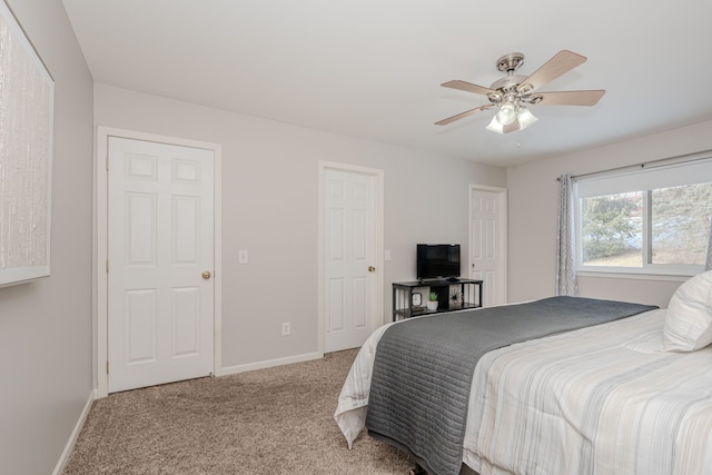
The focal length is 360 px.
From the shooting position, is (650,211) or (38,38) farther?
(650,211)

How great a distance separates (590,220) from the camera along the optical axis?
4.55 m

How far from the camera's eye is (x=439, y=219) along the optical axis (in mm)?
4734

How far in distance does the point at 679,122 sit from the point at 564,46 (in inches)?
91.1

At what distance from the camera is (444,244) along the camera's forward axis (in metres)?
4.73

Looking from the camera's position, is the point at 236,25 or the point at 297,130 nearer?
the point at 236,25

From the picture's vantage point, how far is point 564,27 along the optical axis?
203 cm

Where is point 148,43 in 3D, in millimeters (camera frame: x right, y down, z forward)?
(-1282, -1196, 2252)

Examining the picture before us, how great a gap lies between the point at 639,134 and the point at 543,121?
49.8 inches

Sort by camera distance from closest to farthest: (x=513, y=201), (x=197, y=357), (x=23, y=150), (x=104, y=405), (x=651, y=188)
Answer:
(x=23, y=150), (x=104, y=405), (x=197, y=357), (x=651, y=188), (x=513, y=201)

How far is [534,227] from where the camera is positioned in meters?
5.07

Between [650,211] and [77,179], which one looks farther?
[650,211]

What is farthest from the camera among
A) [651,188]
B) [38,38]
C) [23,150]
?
[651,188]

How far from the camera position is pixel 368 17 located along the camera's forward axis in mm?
1970

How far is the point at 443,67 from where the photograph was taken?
8.18ft

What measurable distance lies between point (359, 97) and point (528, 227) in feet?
11.1

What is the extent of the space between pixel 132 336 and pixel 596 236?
5.05m

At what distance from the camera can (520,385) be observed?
1.33 m

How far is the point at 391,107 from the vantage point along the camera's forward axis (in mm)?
3209

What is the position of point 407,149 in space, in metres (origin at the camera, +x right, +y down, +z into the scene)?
(0.64, -1.08, 4.48)

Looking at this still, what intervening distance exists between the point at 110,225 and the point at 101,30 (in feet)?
4.50

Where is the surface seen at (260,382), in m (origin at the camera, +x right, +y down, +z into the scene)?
(-0.80, 1.21, 3.05)

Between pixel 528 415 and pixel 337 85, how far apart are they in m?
2.45
